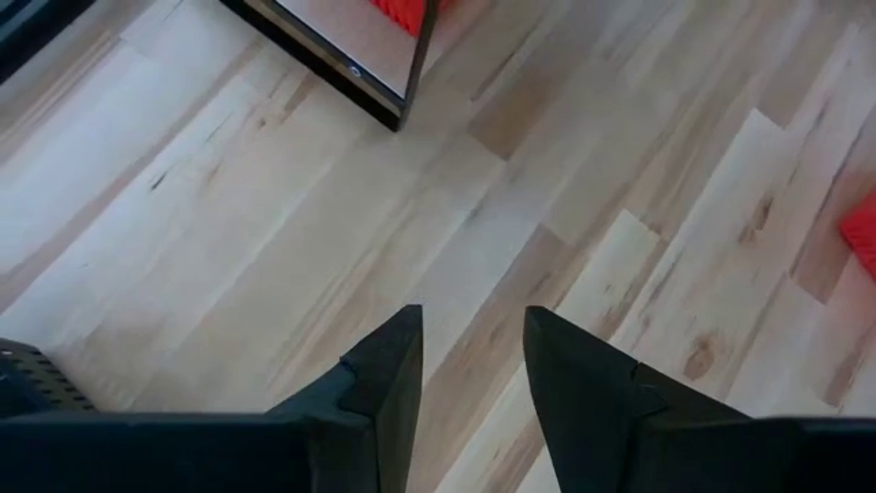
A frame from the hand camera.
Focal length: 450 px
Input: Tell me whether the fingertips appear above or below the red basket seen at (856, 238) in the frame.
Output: below
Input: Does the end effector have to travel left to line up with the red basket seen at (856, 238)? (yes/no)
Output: no
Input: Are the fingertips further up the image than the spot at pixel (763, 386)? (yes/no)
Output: yes
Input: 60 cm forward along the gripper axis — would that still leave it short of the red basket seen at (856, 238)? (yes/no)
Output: no
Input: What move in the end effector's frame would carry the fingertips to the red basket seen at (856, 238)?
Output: right 31.6 cm, then down 5.4 cm, then forward 23.3 cm
